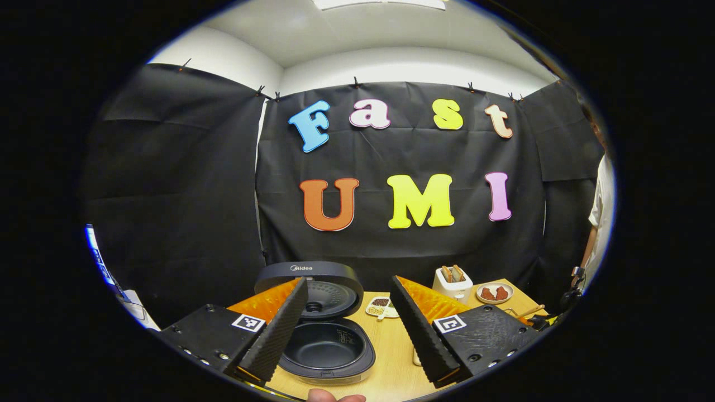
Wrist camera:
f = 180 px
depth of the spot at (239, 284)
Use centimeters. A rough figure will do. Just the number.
72
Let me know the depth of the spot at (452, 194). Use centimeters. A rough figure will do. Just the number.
81
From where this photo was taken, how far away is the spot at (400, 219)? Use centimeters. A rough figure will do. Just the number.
85
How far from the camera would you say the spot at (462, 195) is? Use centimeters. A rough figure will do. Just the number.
79
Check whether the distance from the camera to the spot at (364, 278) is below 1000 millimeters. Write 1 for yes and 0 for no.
1
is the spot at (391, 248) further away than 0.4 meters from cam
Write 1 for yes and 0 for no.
1
